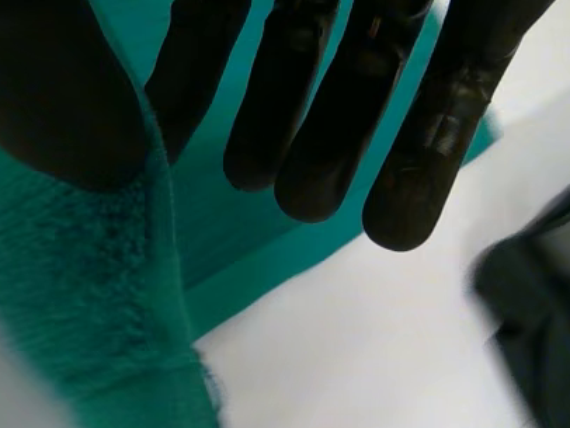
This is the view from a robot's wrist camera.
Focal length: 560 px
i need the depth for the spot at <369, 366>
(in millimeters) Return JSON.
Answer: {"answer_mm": 256}
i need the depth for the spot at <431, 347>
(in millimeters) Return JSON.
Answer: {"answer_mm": 281}
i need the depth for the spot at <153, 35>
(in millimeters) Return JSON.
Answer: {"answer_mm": 236}
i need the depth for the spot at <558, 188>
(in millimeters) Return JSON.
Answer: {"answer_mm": 386}
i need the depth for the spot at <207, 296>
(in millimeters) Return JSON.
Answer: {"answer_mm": 228}
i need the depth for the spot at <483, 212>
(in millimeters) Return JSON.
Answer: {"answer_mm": 333}
